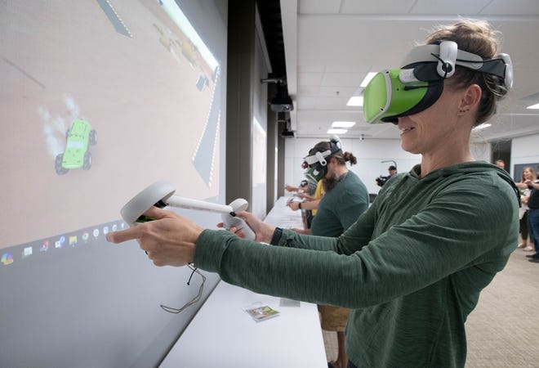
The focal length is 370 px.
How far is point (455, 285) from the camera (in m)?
0.649
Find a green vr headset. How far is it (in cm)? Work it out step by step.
Location: (424, 80)
Opposite edges: (363, 103), (505, 54)
Size in pixels = √((505 - 363)² + (103 - 54)²) = 150 px
True size ≈ 28.0 cm
Distance from the camera = focal length · true size / size in pixels = 370 · 28.0 / 150 = 69.1 cm
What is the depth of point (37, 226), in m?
0.589
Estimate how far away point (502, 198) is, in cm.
56.4
